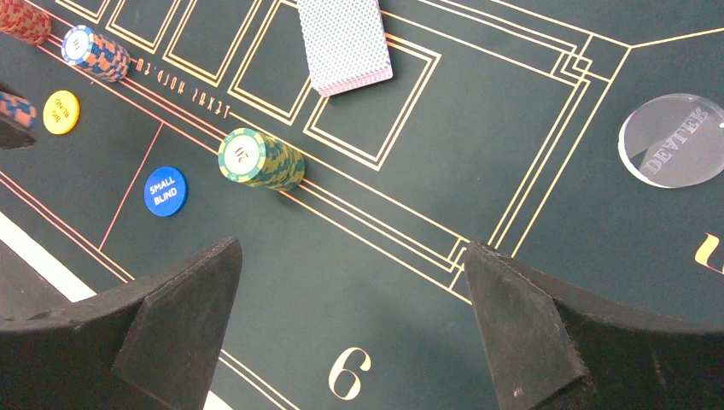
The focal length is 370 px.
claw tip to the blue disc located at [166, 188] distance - 28 cm
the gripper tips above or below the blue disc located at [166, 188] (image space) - below
